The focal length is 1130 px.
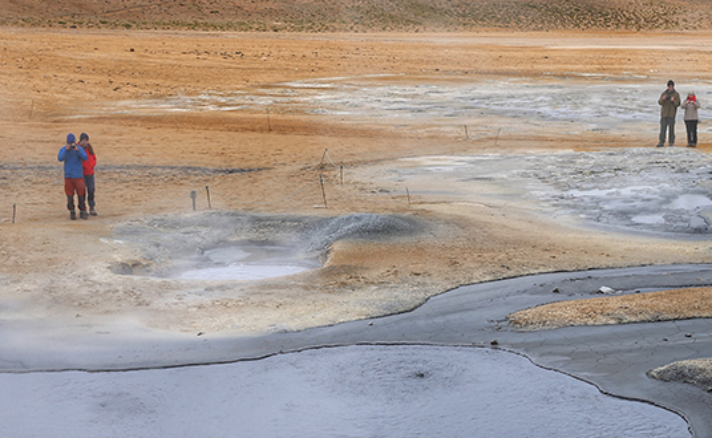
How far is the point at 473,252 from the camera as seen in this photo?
1647 cm

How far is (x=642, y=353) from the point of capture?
1219 cm

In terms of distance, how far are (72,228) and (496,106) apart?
1716 centimetres

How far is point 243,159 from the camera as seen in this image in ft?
82.0

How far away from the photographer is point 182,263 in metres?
16.7

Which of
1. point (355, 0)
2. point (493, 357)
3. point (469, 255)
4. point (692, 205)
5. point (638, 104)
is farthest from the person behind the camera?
point (355, 0)

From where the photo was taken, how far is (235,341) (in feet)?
42.9

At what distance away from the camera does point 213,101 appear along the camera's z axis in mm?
34748

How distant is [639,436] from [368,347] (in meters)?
3.70

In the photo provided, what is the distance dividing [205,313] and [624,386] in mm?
5376

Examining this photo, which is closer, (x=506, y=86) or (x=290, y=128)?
(x=290, y=128)

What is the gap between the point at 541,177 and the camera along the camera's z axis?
22106mm

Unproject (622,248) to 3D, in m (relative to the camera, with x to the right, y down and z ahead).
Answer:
(3.96, 0.44, 16.55)

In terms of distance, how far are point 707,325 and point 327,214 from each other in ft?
25.0

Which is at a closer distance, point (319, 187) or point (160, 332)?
point (160, 332)

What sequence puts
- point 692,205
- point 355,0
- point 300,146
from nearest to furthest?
1. point 692,205
2. point 300,146
3. point 355,0

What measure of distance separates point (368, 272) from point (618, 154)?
10408 mm

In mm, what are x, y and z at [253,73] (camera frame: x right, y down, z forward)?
(-3612, -5143, 41030)

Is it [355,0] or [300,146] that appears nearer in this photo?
[300,146]

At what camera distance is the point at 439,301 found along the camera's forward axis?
14398mm

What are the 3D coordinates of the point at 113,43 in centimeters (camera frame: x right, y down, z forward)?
(-975, -710, 4749)

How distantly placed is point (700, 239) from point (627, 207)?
2461mm

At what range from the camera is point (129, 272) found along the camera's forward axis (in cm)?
1617
